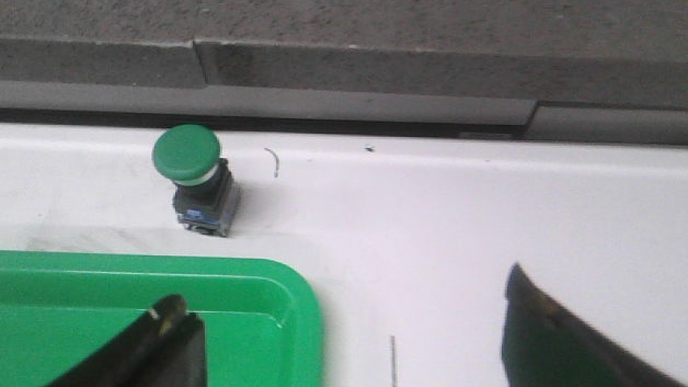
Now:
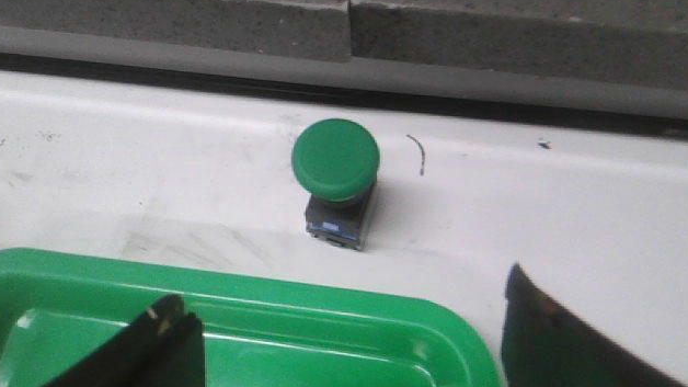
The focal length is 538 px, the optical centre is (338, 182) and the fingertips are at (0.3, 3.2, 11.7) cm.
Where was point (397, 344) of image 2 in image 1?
[248, 298]
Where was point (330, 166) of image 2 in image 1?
[181, 156]
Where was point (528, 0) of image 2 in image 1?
[321, 35]
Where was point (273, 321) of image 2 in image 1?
[148, 289]
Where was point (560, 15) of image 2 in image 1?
[343, 44]
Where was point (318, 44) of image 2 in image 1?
[177, 75]
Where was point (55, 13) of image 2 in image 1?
out of view
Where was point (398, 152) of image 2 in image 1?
[257, 161]
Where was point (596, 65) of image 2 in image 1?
[380, 80]
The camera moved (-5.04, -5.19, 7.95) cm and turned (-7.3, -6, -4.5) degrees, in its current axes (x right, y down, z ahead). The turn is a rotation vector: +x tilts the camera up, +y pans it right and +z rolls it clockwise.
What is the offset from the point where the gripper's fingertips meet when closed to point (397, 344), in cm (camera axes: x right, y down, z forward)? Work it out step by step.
In image 1: (248, 298)
Lens distortion: small
Without the rotation = (248, 298) rotated by (7.3, 6, 4.5) degrees = (300, 222)
Shift in y = 222 - 344 = -122 px
Pixels from centre = 222 - 182 = 40 px
Depth = (focal length * move down - pixels from centre * move ahead) / shift = (538 * (-5.19) - 40 * 7.95) / (-122) = (-2792.22 - 318) / (-122) = -3110.22 / (-122) = 25.5 cm
Right of the camera = (x - centre x) * depth / focal length = (397 - 338) * 25.5 / 538 = 2.8 cm
Down from the camera = (y - centre y) * depth / focal length = (344 - 182) * 25.5 / 538 = 7.7 cm
From the fingertips = (right, down, depth) - fingertips = (2.8, 7.7, 25.5) - (0.3, 3.2, 11.7) = (2.5, 4.5, 13.8) cm
If I closed now, would that point be between the fingertips? no
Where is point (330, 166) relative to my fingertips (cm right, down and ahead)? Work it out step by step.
In image 1: (181, 156)
Lens distortion: small
Without the rotation = (181, 156) rotated by (7.3, 6, 4.5) degrees = (244, 78)
Shift in y = 78 - 166 = -88 px
Pixels from centre = 78 - 182 = -104 px
Depth = (focal length * move down - pixels from centre * move ahead) / shift = (538 * (-5.19) - (-104) * 7.95) / (-88) = (-2792.22 - (-826.8)) / (-88) = -1965.42 / (-88) = 22.3 cm
Right of the camera = (x - centre x) * depth / focal length = (330 - 338) * 22.3 / 538 = -0.3 cm
Down from the camera = (y - centre y) * depth / focal length = (166 - 182) * 22.3 / 538 = -0.7 cm
From the fingertips = (right, down, depth) - fingertips = (-0.3, -0.7, 22.3) - (0.3, 3.2, 11.7) = (-0.6, -3.9, 10.6) cm
If I closed now, would that point be between the fingertips? no
